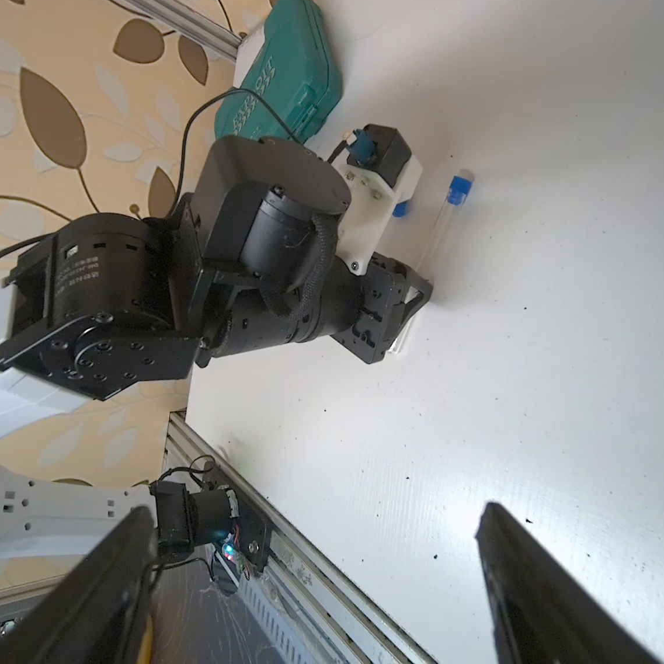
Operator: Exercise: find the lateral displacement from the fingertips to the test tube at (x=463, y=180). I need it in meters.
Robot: Right 0.129 meters
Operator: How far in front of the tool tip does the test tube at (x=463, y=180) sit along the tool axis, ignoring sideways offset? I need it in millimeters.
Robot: Approx. 281 millimeters
